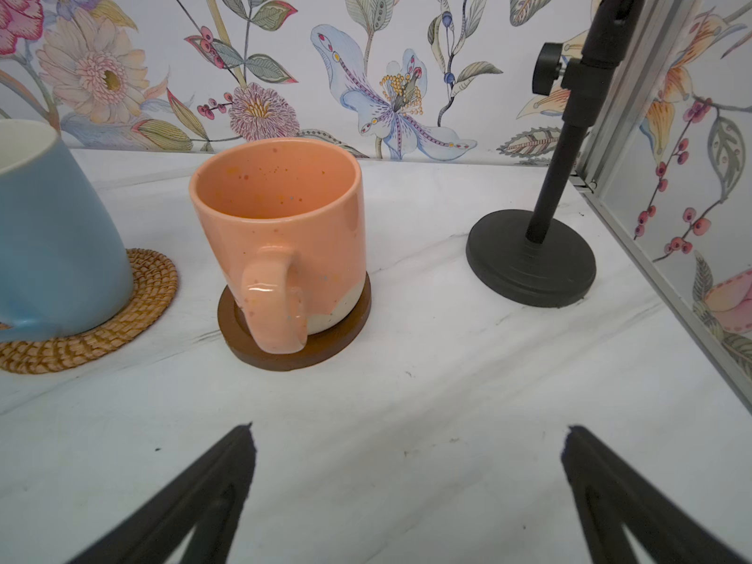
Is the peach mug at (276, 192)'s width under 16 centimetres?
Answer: yes
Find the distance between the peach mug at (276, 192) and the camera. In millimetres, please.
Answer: 218 millimetres
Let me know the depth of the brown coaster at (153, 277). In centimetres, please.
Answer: 24.6 centimetres
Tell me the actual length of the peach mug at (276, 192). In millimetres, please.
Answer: 118 millimetres
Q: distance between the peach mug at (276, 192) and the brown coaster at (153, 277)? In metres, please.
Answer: 0.123 metres
